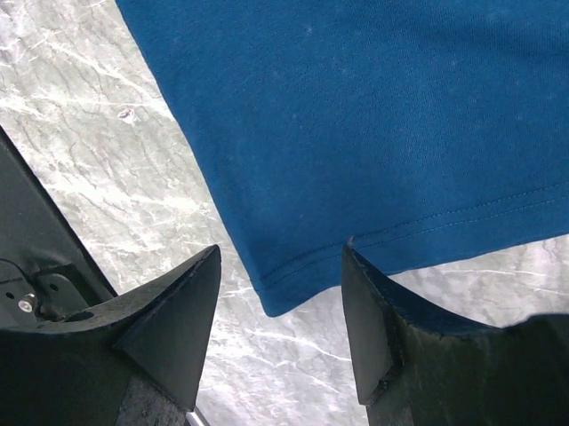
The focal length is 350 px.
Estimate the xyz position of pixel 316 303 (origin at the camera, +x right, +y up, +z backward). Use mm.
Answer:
(15, -55, -209)

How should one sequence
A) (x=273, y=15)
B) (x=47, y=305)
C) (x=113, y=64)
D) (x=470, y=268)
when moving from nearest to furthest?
(x=273, y=15)
(x=113, y=64)
(x=470, y=268)
(x=47, y=305)

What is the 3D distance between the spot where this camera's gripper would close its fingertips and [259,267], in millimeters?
47

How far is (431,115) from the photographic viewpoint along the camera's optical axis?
14.6cm

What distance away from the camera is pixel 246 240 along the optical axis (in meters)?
0.188

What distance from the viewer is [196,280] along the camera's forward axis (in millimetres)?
113

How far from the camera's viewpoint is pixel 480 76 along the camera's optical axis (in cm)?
13.6

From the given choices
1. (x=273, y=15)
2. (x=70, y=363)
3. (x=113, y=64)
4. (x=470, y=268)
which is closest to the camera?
(x=70, y=363)

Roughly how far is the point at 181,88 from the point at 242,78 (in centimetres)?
2.9

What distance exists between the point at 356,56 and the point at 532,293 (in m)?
0.152

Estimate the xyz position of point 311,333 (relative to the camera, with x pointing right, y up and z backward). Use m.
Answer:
(0.013, -0.078, -0.222)

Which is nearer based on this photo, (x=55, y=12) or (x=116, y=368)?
(x=116, y=368)

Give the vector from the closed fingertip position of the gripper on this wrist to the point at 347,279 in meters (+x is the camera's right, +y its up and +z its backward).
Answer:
(0.026, -0.007, 0.018)

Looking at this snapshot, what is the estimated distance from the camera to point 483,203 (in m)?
0.161

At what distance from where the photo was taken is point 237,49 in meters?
0.145

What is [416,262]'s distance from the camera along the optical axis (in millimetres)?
180

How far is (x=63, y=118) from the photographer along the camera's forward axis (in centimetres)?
17.5

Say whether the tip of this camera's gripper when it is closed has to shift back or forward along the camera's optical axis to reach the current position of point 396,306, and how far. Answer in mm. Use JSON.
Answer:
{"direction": "back", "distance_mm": 67}

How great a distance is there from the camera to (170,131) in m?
0.169

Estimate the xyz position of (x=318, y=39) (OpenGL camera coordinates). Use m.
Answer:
(0.011, 0.068, -0.138)

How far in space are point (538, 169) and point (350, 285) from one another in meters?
0.101

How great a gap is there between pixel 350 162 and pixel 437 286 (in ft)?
0.285

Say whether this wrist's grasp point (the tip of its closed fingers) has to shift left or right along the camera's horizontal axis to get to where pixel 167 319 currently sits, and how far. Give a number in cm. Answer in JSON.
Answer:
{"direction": "left", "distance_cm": 2.6}

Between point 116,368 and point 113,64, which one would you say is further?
point 113,64

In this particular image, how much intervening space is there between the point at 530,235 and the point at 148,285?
0.550ft

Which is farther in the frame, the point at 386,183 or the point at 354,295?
the point at 386,183

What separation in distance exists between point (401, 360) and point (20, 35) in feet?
0.664
